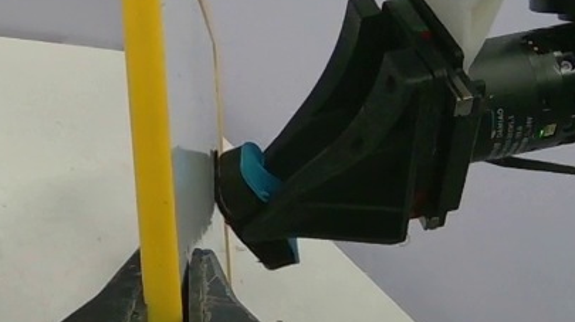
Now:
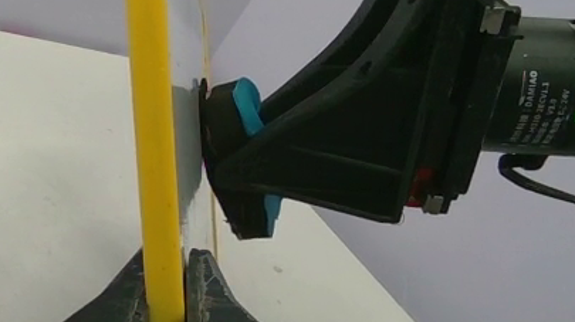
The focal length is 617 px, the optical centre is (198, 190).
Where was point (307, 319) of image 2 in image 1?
[271, 296]
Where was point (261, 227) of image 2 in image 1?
moved
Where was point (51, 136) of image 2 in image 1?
out of view
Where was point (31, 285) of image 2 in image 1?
out of view
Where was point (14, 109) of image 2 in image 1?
out of view
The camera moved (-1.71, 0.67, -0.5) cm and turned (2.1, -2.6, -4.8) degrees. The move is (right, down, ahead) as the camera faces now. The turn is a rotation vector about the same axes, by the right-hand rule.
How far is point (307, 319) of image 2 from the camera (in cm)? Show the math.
In image 1: (271, 296)
Lens distortion: small
With the camera's turn undone = (271, 296) rotated by (-2.1, 2.6, 4.8) degrees = (290, 327)
Parallax in x = 290 - 307 = -17 px
Pixels from centre = 290 - 198 = 92 px
Depth = (focal length * move right - pixels from centre * move ahead) / parallax = (617 * (-1.71) - 92 * (-0.5)) / (-17) = (-1055.07 - (-46)) / (-17) = -1009.07 / (-17) = 59.4 cm
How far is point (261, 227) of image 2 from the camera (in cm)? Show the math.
In image 1: it moved, so can't triangulate
Depth ≈ 27.7 cm
